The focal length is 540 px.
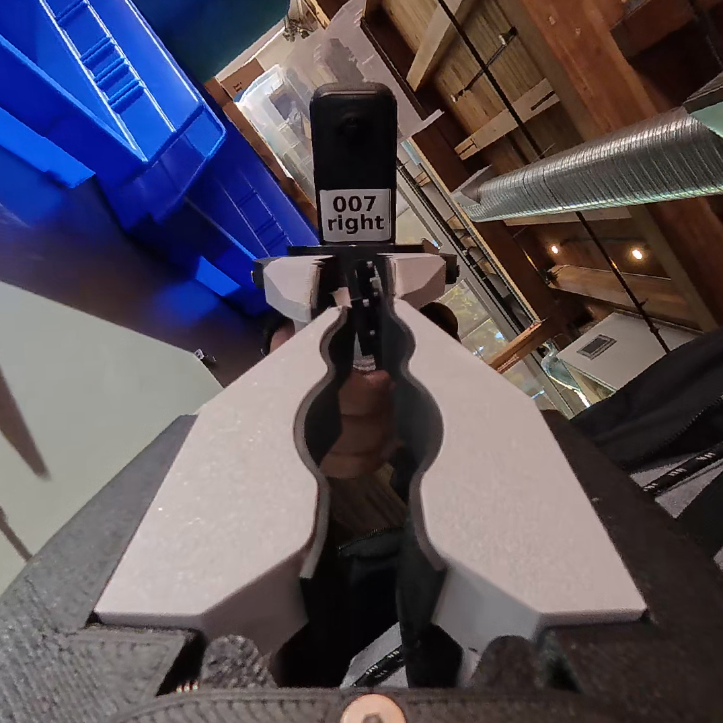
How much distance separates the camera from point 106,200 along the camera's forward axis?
1.347ft

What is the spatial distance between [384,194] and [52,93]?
0.586 ft

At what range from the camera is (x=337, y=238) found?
0.315m

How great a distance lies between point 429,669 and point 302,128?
1.805 m

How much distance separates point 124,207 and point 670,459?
0.380 m

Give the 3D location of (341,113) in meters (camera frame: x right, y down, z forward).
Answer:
(-0.010, -0.127, 0.278)

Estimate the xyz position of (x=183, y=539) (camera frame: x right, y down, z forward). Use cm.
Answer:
(-2.4, 2.4, 7.3)

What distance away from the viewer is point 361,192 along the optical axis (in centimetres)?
29.9

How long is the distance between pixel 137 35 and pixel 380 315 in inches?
14.23

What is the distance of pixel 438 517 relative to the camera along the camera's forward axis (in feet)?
0.248

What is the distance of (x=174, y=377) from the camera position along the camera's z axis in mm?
307

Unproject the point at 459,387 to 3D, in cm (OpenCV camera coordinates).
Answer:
(1.8, 0.5, 10.1)

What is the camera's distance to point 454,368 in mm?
106

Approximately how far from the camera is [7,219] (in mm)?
264

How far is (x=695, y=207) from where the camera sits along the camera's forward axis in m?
3.665

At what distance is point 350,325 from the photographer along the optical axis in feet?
0.421

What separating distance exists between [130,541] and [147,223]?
361mm
